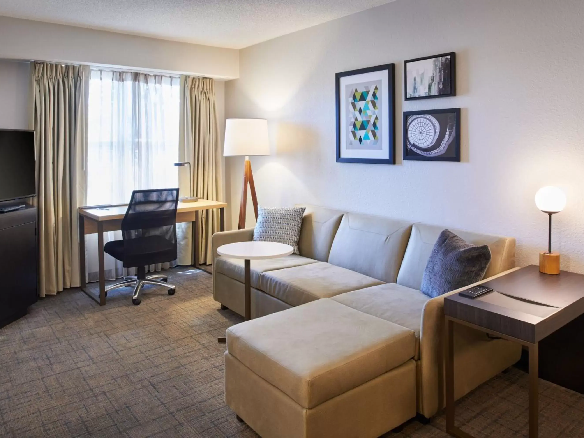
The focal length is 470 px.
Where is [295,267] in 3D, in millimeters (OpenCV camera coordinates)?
(23, 373, 3612)

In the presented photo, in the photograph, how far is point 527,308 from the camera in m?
2.08

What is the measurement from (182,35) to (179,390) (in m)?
3.43

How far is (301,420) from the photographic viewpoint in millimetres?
1907

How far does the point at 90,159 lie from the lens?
4.68 meters

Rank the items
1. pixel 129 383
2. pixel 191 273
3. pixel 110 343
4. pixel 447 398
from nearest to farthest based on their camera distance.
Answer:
pixel 447 398, pixel 129 383, pixel 110 343, pixel 191 273

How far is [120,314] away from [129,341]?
62 cm

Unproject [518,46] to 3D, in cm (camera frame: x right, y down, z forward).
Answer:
(136, -104, 282)

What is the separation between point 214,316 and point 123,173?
2.02 metres

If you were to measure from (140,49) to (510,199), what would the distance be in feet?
12.2

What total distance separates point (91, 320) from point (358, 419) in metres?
2.58

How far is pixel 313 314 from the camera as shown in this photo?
99.9 inches

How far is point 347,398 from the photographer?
2022 millimetres

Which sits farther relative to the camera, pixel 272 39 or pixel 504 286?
pixel 272 39

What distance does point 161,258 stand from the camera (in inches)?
171

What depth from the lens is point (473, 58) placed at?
306 centimetres

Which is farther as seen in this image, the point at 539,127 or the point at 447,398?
the point at 539,127

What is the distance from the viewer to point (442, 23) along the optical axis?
3.21 meters

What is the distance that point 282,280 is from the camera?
10.7 ft

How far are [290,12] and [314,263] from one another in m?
2.07

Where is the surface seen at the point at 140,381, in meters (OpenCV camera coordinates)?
(-0.90, 0.97, 2.77)

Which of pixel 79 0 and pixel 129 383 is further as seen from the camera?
pixel 79 0

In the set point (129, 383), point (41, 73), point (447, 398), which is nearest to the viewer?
point (447, 398)
